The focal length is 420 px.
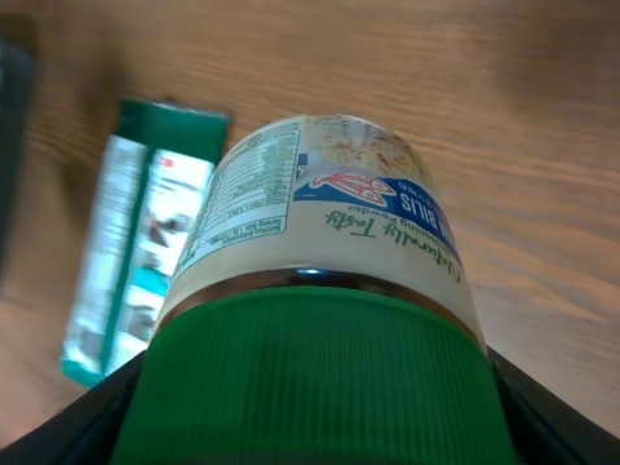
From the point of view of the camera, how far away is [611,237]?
0.823ft

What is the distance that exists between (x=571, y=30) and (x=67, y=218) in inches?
19.51

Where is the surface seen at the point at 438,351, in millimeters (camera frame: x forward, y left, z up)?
(67, -21, -19)

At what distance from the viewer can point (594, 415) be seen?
0.255 metres

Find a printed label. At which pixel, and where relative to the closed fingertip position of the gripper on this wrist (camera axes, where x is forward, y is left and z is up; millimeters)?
(324, 213), offset (-14, -4, 38)

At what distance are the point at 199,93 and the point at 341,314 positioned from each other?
36.6cm

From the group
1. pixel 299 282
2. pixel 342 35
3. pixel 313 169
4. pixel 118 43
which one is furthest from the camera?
pixel 118 43

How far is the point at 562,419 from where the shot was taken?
6.0 centimetres

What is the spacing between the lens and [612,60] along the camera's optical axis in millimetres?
249

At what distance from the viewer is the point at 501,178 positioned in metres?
0.276

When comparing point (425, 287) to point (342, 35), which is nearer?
point (425, 287)

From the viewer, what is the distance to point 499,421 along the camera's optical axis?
0.209ft

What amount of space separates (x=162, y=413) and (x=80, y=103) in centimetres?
48.9

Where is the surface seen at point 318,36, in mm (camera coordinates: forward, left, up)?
(333, -7, 156)

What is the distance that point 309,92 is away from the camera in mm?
337

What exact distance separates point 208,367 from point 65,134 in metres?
0.501

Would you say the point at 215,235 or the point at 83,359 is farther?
the point at 83,359

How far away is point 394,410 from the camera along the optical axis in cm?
5.7
